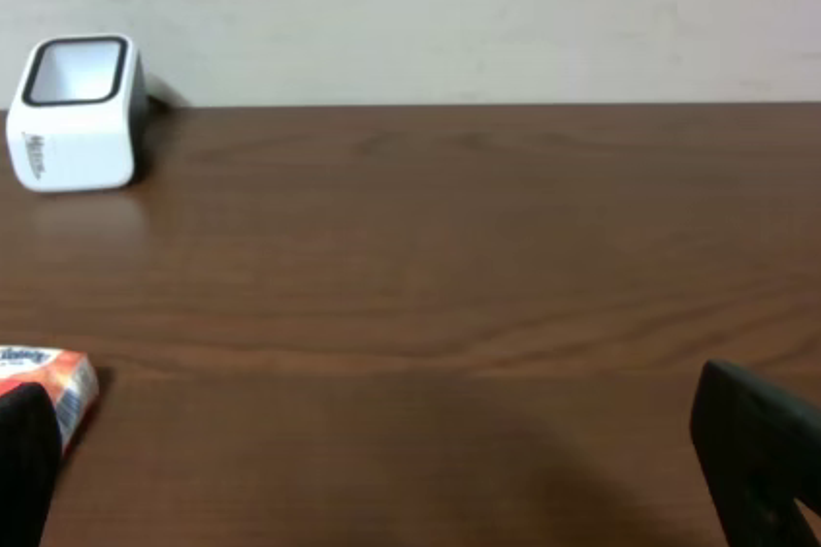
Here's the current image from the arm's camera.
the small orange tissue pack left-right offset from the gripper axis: 16.6 centimeters to the left
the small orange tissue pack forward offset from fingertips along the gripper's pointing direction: 16.0 centimeters
